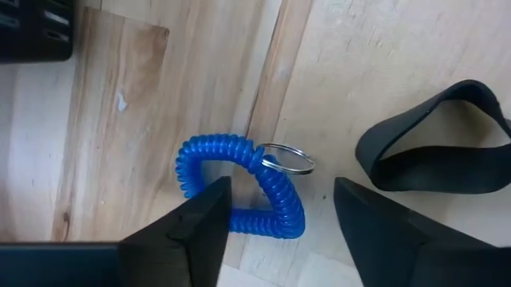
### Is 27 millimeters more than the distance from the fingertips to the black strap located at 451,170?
no

